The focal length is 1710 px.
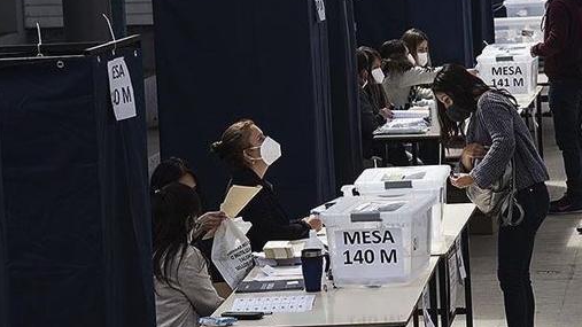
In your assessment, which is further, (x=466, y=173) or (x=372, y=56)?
(x=372, y=56)

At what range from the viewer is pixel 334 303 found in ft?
25.8

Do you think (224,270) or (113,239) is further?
(224,270)

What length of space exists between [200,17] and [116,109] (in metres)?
3.26

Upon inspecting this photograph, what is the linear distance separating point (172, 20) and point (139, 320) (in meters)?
3.27

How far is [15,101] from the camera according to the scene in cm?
671

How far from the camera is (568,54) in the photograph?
528 inches

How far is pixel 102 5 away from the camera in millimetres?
12610

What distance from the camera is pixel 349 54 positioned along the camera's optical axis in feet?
37.8

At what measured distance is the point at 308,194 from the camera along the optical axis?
1025 cm

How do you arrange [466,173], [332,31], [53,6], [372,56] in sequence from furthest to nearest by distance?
[53,6], [372,56], [332,31], [466,173]

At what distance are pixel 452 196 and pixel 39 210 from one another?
7198mm

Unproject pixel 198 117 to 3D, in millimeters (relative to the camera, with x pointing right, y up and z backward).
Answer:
(-553, 273, -10195)

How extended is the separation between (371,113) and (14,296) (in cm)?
644

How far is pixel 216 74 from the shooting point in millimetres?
10105

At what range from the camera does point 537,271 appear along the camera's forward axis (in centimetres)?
1193

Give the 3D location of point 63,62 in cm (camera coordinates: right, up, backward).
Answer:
(-88, 39, -668)

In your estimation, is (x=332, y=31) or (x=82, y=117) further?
(x=332, y=31)

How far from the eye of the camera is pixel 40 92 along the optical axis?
22.0 ft

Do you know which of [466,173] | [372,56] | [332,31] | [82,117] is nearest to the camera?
[82,117]

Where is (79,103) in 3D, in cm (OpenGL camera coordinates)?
(-83, 23, -671)

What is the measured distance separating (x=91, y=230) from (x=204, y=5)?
3.46m

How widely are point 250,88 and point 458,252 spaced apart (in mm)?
1660
